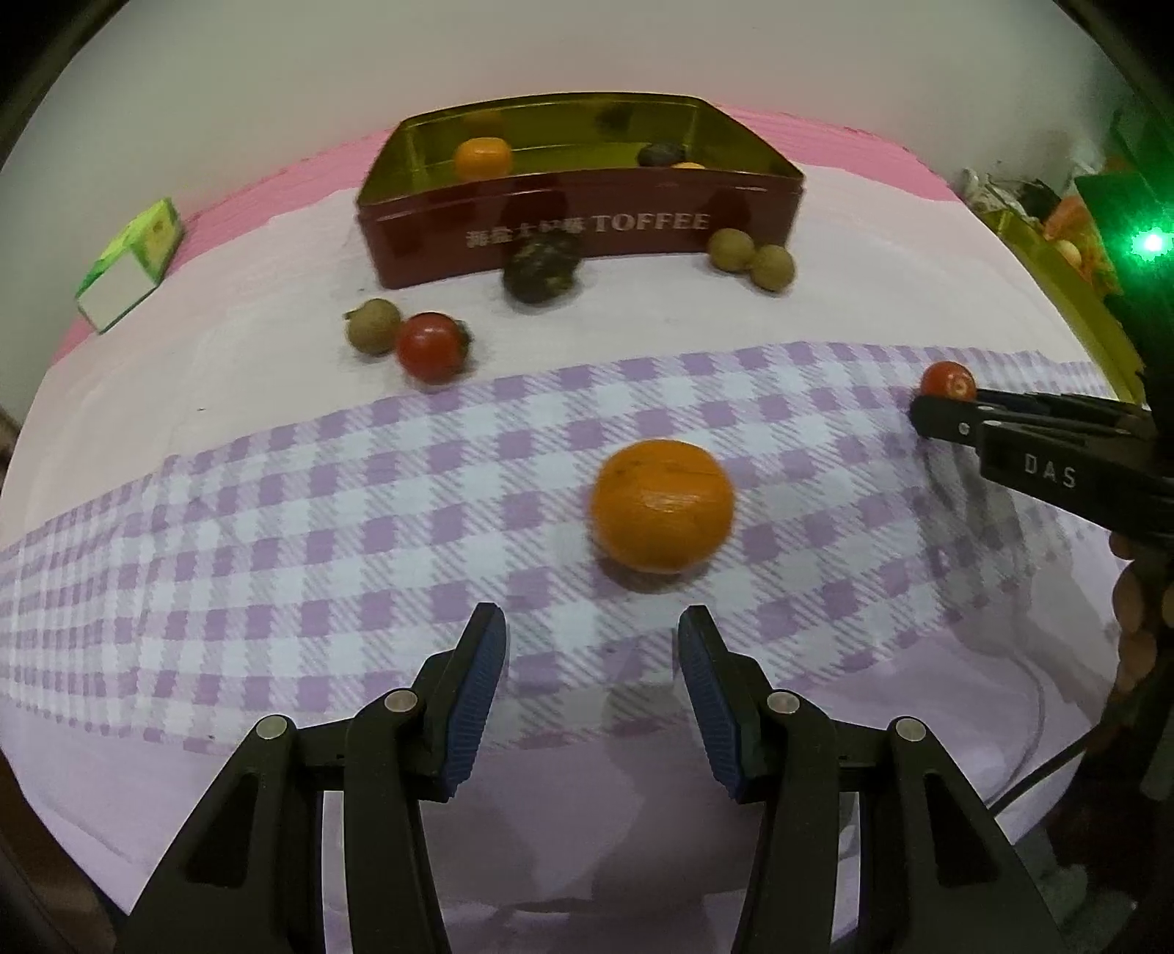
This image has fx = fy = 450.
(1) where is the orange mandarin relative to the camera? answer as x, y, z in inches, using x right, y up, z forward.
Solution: (0.7, -0.1, 4.5)
